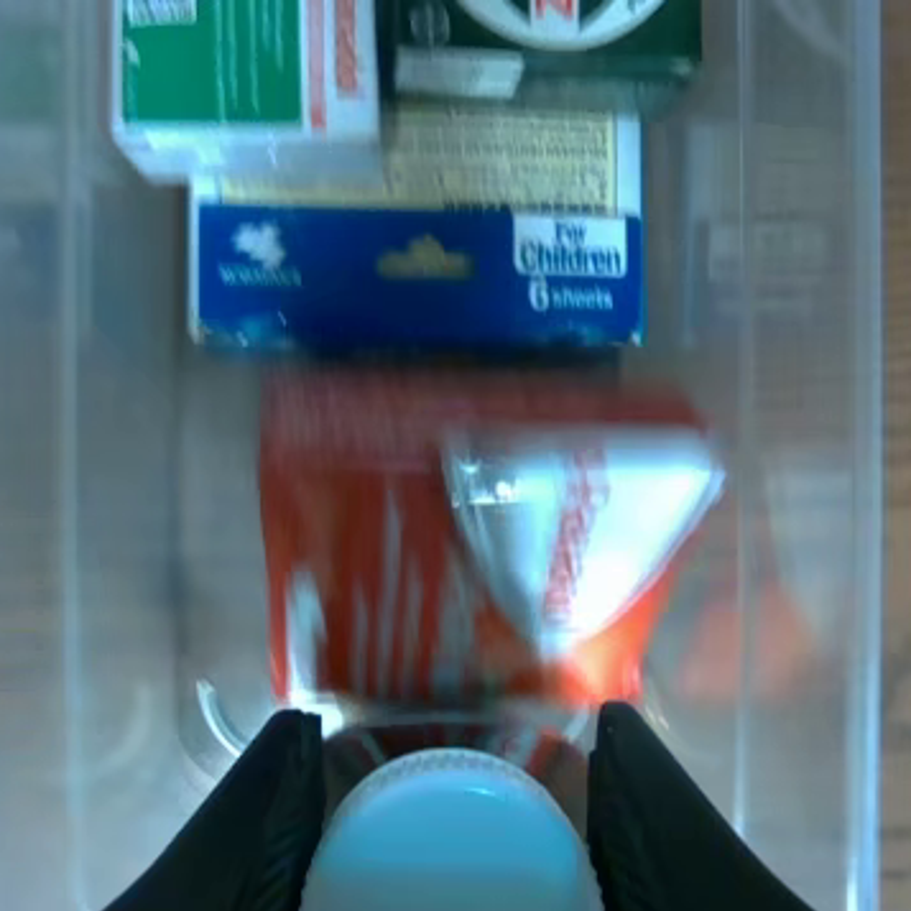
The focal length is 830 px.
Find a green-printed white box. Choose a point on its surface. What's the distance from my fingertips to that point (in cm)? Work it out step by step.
Where the fingertips would meet: at (422, 755), depth ≈ 9.5 cm
Green-printed white box: at (246, 75), depth ≈ 15.7 cm
Ahead = object depth - fingertip depth = 15.7 - 9.5 = 6.2 cm
Right of the fingertips ≈ -3.4 cm
Down from the fingertips ≈ -10.7 cm
Distance = sqrt(ahead^2 + right^2 + down^2) = sqrt(6.2^2 + (-3.4)^2 + (-10.7)^2) = 12.8 cm
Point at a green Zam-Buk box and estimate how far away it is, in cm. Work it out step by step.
Position in the image: (534, 52)
Opposite edges: (396, 56), (700, 56)
Size in pixels = 700 - 396 = 304 px
Physical size ≈ 6.5 cm
Distance from the camera = focal length * physical size / size in pixels = 830 * 6.5 / 304 = 17.7 cm
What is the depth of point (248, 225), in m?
0.182
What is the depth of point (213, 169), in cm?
17.2
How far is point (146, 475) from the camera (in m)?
0.210
